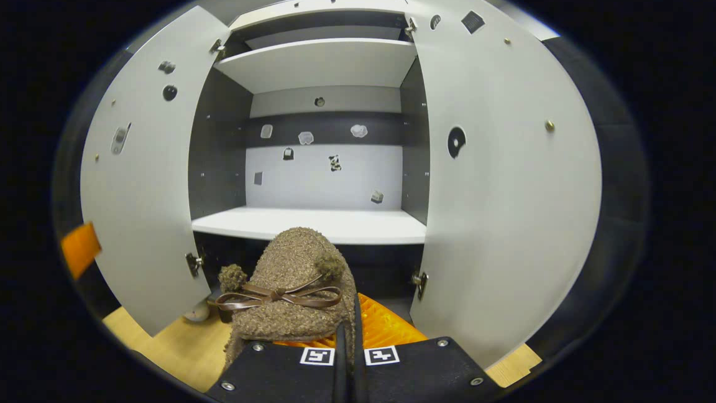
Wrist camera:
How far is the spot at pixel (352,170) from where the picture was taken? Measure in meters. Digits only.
0.591

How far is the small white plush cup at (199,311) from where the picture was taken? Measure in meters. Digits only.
0.308

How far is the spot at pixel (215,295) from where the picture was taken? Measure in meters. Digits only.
0.331

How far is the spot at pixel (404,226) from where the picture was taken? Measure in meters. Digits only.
0.394

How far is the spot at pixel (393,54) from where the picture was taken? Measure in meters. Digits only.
0.344

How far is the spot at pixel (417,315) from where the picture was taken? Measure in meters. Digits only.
0.302

